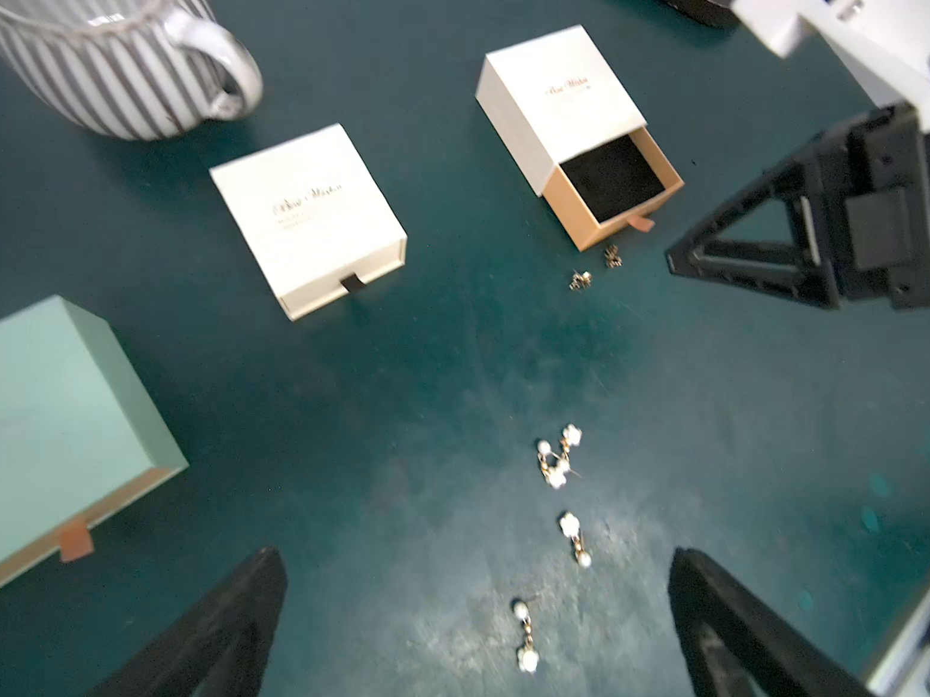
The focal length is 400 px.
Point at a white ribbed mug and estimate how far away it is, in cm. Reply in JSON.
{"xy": [128, 63], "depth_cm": 19.1}
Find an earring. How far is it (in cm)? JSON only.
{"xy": [570, 526], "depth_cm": 24.5}
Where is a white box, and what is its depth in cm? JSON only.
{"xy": [323, 232], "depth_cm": 21.7}
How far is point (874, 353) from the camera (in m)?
0.346
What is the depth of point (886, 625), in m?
0.283
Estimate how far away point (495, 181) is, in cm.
29.7
